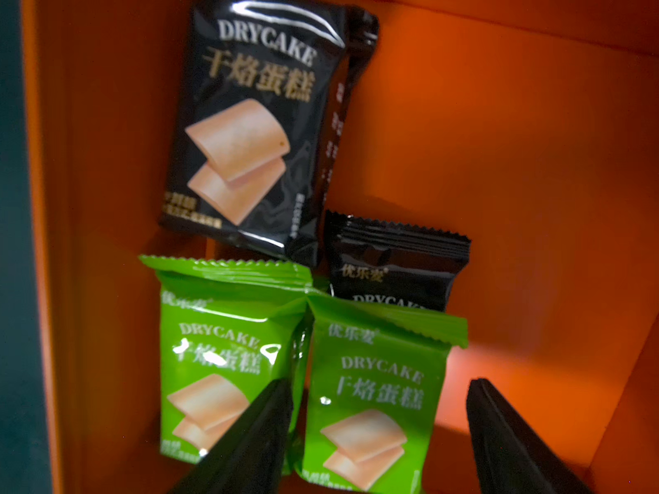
How far apart are the fingertips and the green cookie packet located at (382, 347)? -> Something like 0.7 inches.
Exercise: find the lateral displacement from the fingertips to the black cookie packet located at (393, 263). -> Close to 0.4 inches right.
By how much should the gripper move forward to bring its tips level with the black cookie packet located at (393, 263)? -> Around 1.1 inches forward.
Would you say the end effector should go up or down, in its camera view, to point directly at the black cookie packet located at (393, 263)? -> Go up to aim at the black cookie packet located at (393, 263).
